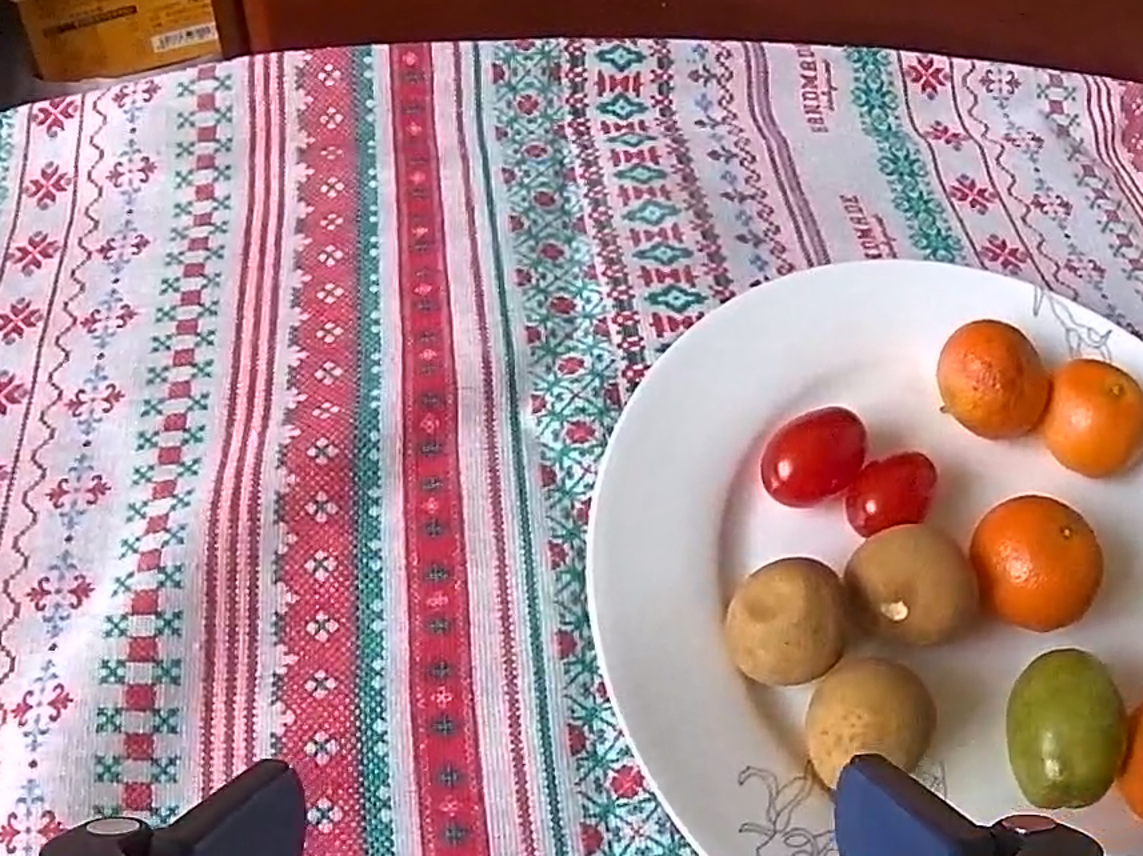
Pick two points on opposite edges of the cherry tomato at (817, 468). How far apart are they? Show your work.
Actual span ≈ 2.0 cm
Edges: (799, 416), (828, 498)
Apparent span = √((828 − 799)² + (498 − 416)²) = 87 px
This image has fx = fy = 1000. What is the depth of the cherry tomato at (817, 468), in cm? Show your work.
Depth = focal length × actual span / apparent span = 1000 × 2.0 / 87 = 23.0 cm
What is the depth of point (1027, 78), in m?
0.33
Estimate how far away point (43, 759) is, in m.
0.19
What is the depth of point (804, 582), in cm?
19.9
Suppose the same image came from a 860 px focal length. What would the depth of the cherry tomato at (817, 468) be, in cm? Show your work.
Depth = focal length × actual span / apparent span = 860 × 2.0 / 87 = 19.8 cm
